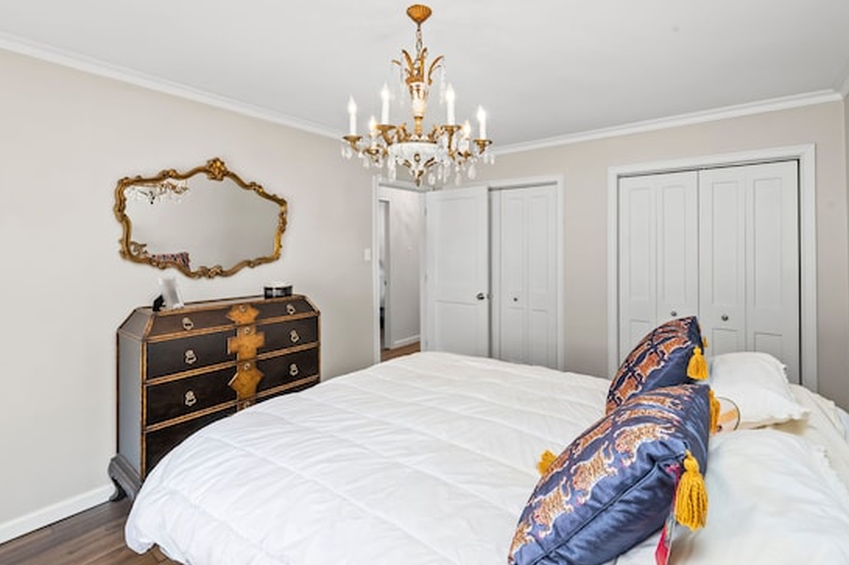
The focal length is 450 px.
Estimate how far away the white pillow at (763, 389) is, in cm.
158.4
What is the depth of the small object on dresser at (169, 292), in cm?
267.8
